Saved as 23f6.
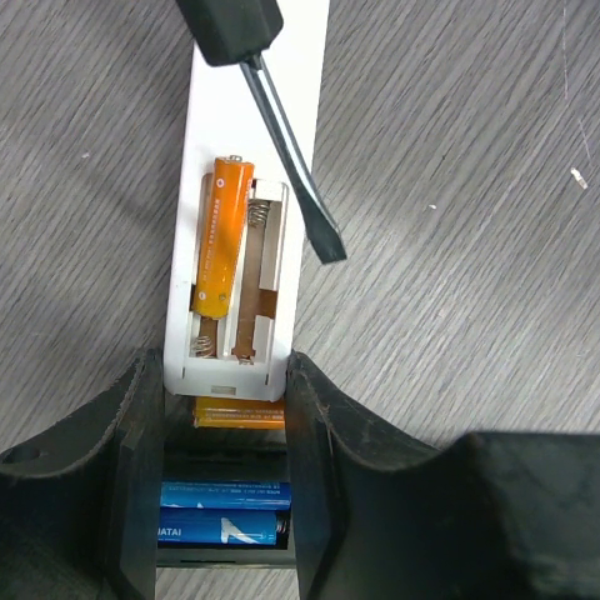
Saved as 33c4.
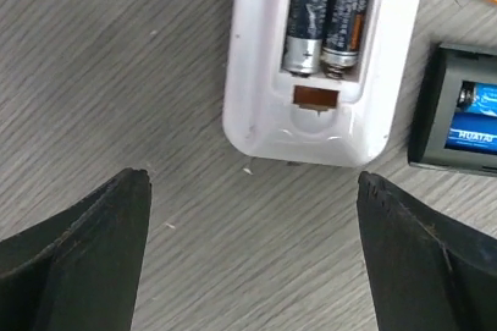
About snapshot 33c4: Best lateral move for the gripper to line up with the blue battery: right.
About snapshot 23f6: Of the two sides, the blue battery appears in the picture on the left.
